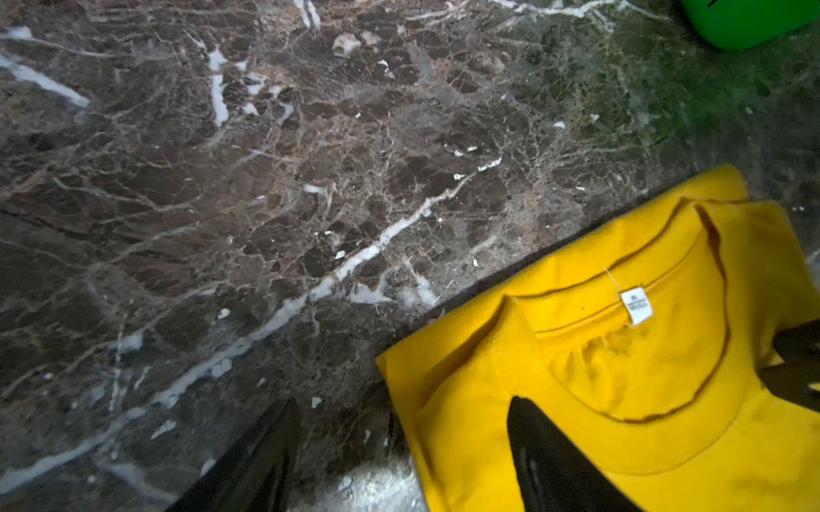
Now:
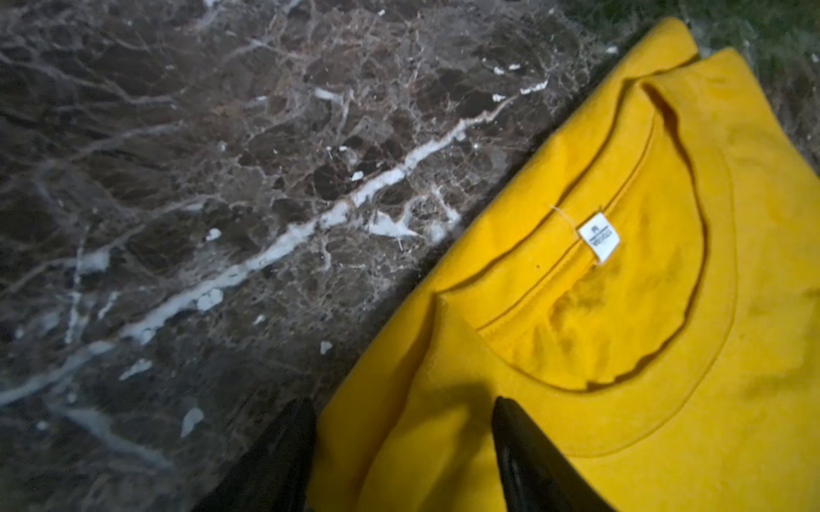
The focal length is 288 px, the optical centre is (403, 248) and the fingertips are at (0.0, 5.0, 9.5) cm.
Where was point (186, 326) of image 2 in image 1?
[203, 391]
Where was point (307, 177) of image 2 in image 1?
[299, 259]
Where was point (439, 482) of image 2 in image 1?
out of view
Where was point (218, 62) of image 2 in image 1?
[226, 171]
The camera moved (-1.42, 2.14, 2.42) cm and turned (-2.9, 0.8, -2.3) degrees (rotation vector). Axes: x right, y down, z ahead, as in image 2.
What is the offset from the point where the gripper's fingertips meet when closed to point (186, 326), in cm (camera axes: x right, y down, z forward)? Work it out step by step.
Same point in image 1: (203, 391)
Lens distortion: small, but non-square pixels can throw off triangulation
Estimated depth ≈ 9.4 cm
Right of the camera = (x − centre x) × depth ÷ focal length = (186 − 403) × 9.4 ÷ 288 = -7.1 cm
Down from the camera = (y − centre y) × depth ÷ focal length = (326 − 248) × 9.4 ÷ 288 = 2.5 cm
From the fingertips = (right, down, depth) − fingertips = (-7.1, 2.5, 9.4) − (0.0, 5.0, 9.5) = (-7.1, -2.5, -0.1) cm
Between the fingers? no
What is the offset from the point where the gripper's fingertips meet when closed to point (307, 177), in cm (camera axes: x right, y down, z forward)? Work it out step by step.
Same point in image 1: (299, 259)
Lens distortion: small
Without the rotation = (299, 259) rotated by (2.9, -0.8, 2.3) degrees = (294, 240)
Parallax in y = 240 − 177 = 63 px
Pixels from centre = 240 − 248 = -8 px
Depth = (focal length × move down − pixels from centre × move ahead) ÷ parallax = (288 × 2.14 − (-8) × 2.42) ÷ 63 = (616.32 − (-19.36)) ÷ 63 = 635.68 ÷ 63 = 10.1 cm
Right of the camera = (x − centre x) × depth ÷ focal length = (307 − 403) × 10.1 ÷ 288 = -3.4 cm
Down from the camera = (y − centre y) × depth ÷ focal length = (177 − 248) × 10.1 ÷ 288 = -2.5 cm
From the fingertips = (right, down, depth) − fingertips = (-3.4, -2.5, 10.1) − (0.0, 5.0, 9.5) = (-3.4, -7.5, 0.6) cm
Between the fingers? no
